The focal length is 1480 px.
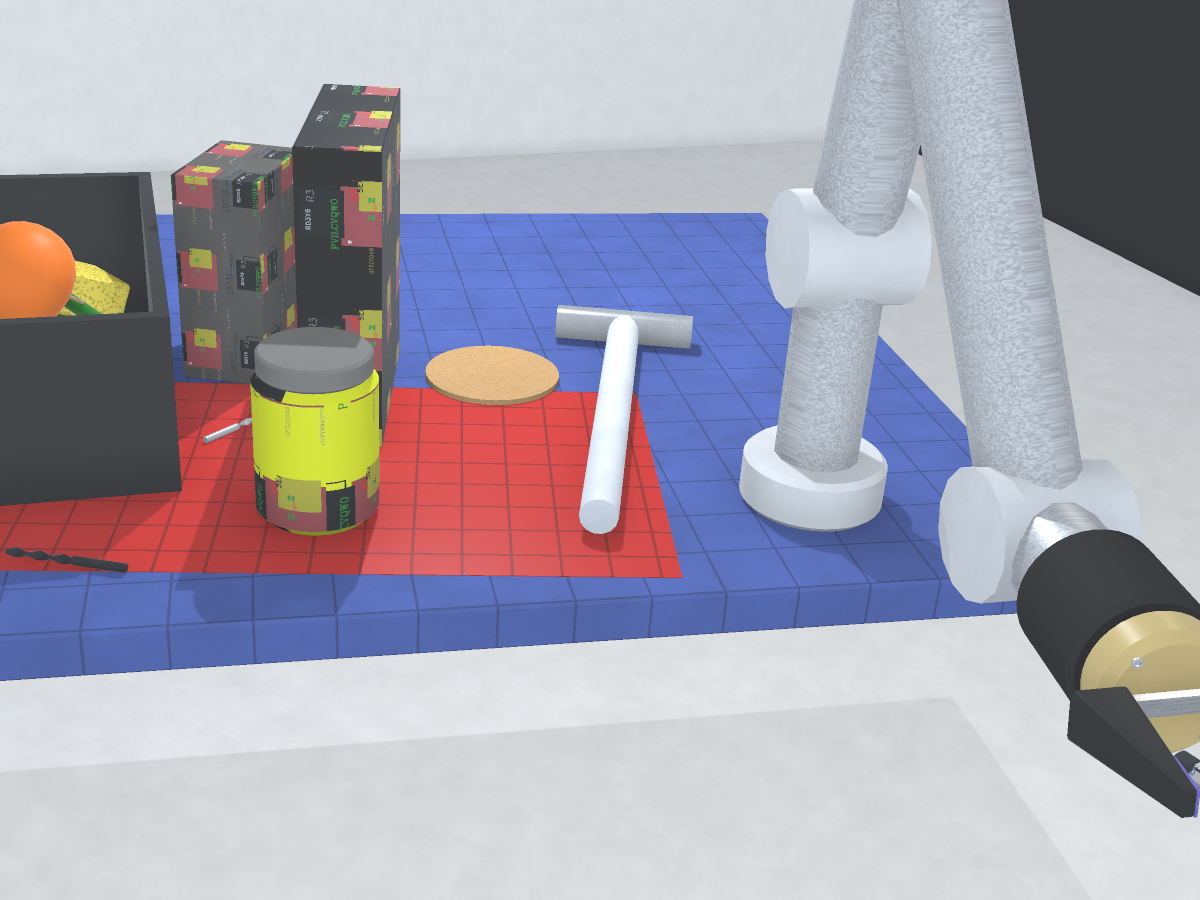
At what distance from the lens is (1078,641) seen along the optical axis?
0.66m

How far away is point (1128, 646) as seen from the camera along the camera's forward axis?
63.5cm

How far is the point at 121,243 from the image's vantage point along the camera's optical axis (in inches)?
45.51

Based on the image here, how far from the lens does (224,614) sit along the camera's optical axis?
2.716 ft

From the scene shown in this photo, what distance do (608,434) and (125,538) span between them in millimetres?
318

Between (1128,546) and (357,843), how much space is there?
135.6cm

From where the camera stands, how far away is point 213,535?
2.958ft

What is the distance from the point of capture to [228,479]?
0.96m

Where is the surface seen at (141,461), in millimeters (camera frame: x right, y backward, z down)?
(-288, -931, 7)

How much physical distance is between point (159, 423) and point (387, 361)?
0.18 m

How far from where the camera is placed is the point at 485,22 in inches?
174.62

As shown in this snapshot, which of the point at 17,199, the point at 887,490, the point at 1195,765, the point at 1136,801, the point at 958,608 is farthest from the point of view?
the point at 1136,801

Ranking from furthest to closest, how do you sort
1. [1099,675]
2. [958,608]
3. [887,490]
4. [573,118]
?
[573,118], [887,490], [958,608], [1099,675]

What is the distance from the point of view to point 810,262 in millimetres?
873

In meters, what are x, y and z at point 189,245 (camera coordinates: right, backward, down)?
(-0.292, -1.052, -0.145)

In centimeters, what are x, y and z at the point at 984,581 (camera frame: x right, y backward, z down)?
(20.0, -77.2, 6.9)

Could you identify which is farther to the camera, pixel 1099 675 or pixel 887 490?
pixel 887 490

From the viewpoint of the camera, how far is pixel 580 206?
4.23 metres

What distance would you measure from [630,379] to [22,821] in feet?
3.85

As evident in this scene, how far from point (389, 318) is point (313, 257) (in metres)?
0.10

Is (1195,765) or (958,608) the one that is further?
(958,608)

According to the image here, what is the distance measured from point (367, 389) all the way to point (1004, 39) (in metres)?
0.41

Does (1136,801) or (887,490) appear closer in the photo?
(887,490)
